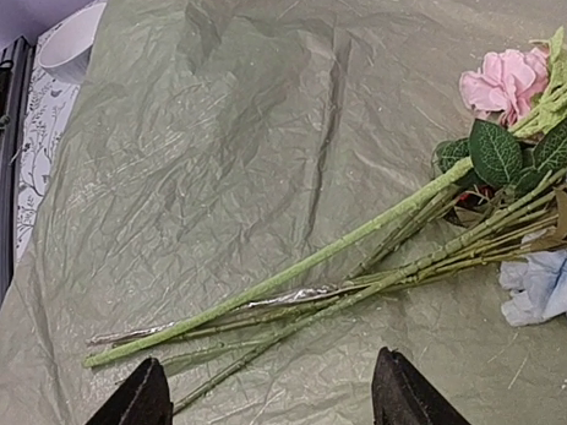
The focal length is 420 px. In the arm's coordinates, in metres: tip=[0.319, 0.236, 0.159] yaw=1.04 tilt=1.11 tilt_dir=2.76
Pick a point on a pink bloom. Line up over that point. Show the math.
Pink bloom: pixel (513, 76)
Spot straight below the gripper: (346, 405)
Gap right in the picture ~ 0.136 m
Gap up in the picture ~ 0.165 m
Picture right, in the arm's axes = (cos(yaw), sin(yaw)) = (cos(1.04), sin(1.04)) = (0.506, 0.862)
Picture up, in the arm's axes = (-sin(yaw), cos(yaw)) = (-0.862, 0.506)
Move = gap right * picture right + gap up * picture up = 0.136 * (0.506, 0.862) + 0.165 * (-0.862, 0.506) = (-0.073, 0.201) m
New position = tip + move = (0.319, 0.236) + (-0.073, 0.201) = (0.246, 0.437) m
Distance to move = sqrt((-0.073)**2 + 0.201**2) = 0.214 m
Already lined up (within 0.02 m)? 0.214 >= 0.02, so no
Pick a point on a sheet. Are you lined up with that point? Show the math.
Sheet: pixel (266, 101)
Spot straight below the gripper: (346, 405)
Gap right in the picture ~ -0.039 m
Gap up in the picture ~ 0.230 m
Picture right, in the arm's axes = (cos(yaw), sin(yaw)) = (cos(1.04), sin(1.04)) = (0.506, 0.862)
Picture up, in the arm's axes = (-sin(yaw), cos(yaw)) = (-0.862, 0.506)
Move = gap right * picture right + gap up * picture up = -0.039 * (0.506, 0.862) + 0.230 * (-0.862, 0.506) = (-0.218, 0.083) m
New position = tip + move = (0.319, 0.236) + (-0.218, 0.083) = (0.101, 0.319) m
Distance to move = sqrt((-0.218)**2 + 0.083**2) = 0.233 m
Lined up (within 0.02 m)? 0.233 >= 0.02, so no
